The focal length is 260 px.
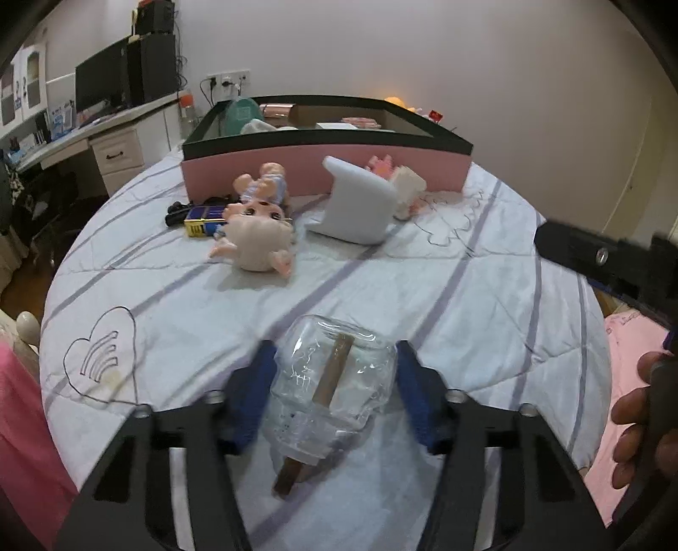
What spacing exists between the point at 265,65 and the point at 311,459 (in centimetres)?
150.7

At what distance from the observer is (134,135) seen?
71.5 cm

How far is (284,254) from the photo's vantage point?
0.14 metres

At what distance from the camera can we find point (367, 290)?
0.492ft

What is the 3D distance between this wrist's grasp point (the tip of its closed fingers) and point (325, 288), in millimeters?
34

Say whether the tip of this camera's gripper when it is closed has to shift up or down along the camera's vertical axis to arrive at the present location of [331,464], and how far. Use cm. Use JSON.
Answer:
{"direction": "down", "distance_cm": 3.8}

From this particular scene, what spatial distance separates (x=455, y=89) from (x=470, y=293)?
1.52 m

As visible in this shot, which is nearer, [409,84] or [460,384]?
[460,384]

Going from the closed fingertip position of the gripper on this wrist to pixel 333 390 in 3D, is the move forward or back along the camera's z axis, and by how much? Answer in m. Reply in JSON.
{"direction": "back", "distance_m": 0.032}

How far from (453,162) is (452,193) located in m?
0.04

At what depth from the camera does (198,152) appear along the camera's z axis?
0.16m

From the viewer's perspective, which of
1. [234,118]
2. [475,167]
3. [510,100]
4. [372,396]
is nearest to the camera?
[372,396]

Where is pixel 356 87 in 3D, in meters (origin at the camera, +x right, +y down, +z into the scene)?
(0.123, -1.002, 1.093)

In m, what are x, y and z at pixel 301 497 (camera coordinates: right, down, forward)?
(-0.012, 0.082, 0.073)

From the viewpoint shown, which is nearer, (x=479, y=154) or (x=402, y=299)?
(x=402, y=299)

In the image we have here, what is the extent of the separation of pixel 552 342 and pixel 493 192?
22.0 cm

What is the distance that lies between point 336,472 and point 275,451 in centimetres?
2.5

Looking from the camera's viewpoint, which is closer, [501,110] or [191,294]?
[191,294]

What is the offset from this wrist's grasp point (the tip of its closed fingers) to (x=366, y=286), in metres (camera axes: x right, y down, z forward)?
(0.020, -0.030, 0.022)

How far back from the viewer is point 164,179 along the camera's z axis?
229 mm

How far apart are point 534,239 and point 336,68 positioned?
140.8cm

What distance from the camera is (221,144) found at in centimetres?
16.7

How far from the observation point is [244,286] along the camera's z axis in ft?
0.47

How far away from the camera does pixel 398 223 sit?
0.20 metres

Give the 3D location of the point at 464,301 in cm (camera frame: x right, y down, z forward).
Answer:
(8.3, 1.4, 15.0)

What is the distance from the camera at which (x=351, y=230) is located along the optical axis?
6.89 inches

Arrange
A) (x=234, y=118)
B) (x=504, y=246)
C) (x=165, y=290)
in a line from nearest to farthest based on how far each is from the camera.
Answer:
(x=165, y=290)
(x=504, y=246)
(x=234, y=118)
